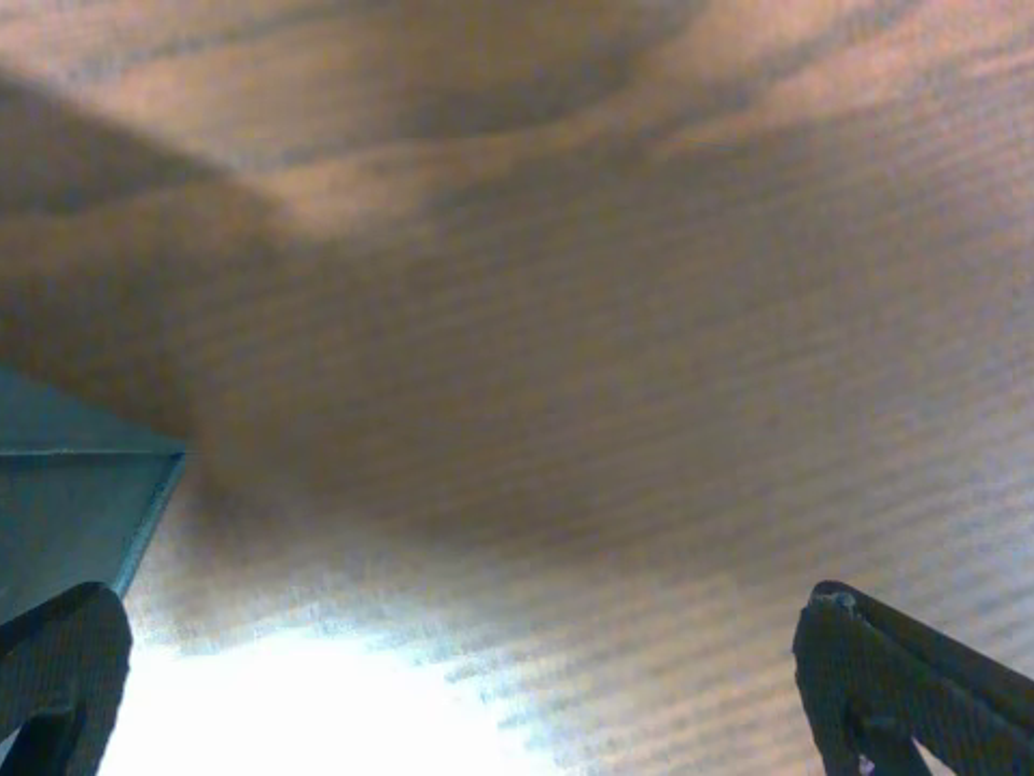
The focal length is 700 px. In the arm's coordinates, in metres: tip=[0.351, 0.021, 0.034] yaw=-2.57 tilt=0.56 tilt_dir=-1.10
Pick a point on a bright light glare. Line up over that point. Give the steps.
Bright light glare: pixel (300, 703)
Spot straight below the gripper: (440, 587)
Offset right in the picture ~ -0.027 m
Offset up in the picture ~ -0.022 m
Picture right, in the arm's axes = (cos(yaw), sin(yaw)) = (cos(-2.57), sin(-2.57)) = (-0.841, -0.541)
Picture up, in the arm's axes = (-sin(yaw), cos(yaw)) = (0.541, -0.841)
Move = offset right * picture right + offset up * picture up = -0.027 * (-0.841, -0.541) + (-0.022) * (0.541, -0.841) = (0.011, 0.033) m
New position = tip + move = (0.351, 0.021) + (0.011, 0.033) = (0.362, 0.054) m
Length of the move = sqrt(0.011**2 + 0.033**2) = 0.035 m
Lined up before moving (within 0.02 m)? 0.035 >= 0.02, so no
